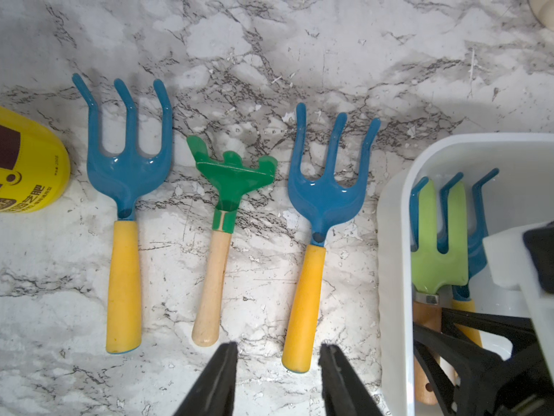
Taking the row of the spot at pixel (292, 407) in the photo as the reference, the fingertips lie above it.
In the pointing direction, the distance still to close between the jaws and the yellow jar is 8.9cm.
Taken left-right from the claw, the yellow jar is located 17.7cm to the left.
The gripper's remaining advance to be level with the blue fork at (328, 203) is 13.7cm.
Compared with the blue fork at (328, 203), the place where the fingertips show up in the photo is lower.
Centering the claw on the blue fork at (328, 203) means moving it 4.6cm to the right and 0.1cm up.
